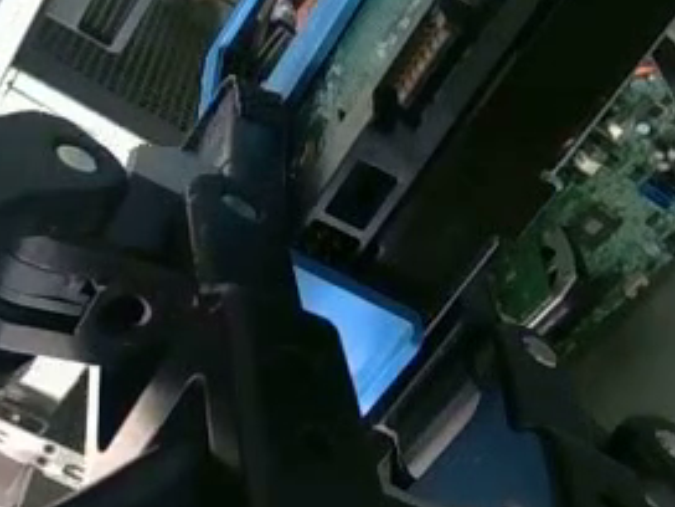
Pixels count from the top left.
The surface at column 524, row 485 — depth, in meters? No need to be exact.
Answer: 0.10 m
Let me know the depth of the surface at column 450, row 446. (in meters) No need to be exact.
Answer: 0.12 m
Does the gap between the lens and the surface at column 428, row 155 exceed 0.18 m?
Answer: No
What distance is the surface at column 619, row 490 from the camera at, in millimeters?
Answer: 100 mm
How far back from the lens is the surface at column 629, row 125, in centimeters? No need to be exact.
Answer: 48 cm
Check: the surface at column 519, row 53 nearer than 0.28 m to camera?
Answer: Yes
